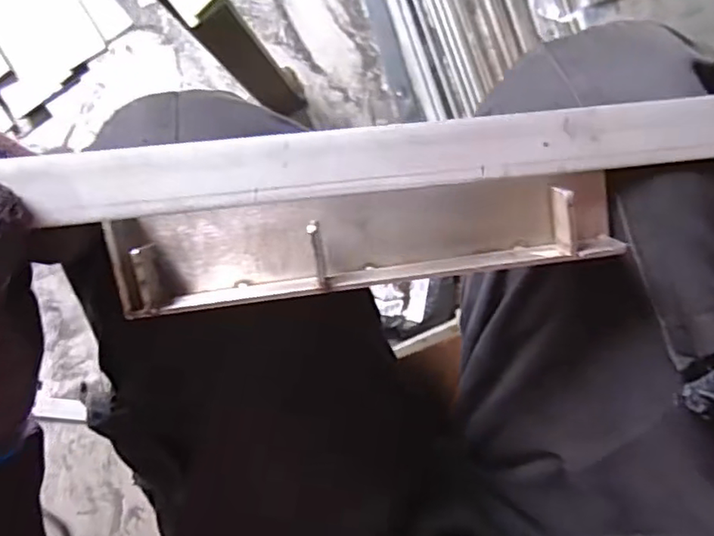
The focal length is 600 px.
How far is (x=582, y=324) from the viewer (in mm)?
266

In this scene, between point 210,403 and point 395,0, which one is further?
point 395,0

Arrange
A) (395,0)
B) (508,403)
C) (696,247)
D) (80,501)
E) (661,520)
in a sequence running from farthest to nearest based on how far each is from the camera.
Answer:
(80,501)
(395,0)
(508,403)
(661,520)
(696,247)

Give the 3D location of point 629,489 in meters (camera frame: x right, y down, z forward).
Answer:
(0.129, 0.104, 0.278)

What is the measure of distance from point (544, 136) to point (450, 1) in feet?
1.761

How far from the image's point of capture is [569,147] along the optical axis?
0.237m

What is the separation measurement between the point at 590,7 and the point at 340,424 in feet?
1.884

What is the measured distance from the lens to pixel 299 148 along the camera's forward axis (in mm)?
228

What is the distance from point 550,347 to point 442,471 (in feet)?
0.403

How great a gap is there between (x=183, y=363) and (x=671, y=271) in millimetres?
224

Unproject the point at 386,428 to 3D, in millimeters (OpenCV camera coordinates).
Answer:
(18, 95, 354)

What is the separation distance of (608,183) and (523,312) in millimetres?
75

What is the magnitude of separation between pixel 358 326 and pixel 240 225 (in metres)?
0.122

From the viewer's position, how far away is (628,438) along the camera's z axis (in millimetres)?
266

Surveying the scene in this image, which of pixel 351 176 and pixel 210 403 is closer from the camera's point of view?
pixel 351 176

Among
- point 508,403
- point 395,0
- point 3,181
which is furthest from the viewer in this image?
point 395,0

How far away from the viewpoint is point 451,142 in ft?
0.769

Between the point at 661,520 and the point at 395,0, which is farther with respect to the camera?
the point at 395,0

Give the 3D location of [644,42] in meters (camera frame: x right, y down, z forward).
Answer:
(0.126, -0.099, 0.259)

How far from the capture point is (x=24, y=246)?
21.7 cm

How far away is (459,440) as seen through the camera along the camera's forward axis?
1.203 ft

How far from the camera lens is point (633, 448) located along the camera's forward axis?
0.266 m

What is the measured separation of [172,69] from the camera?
74.4cm
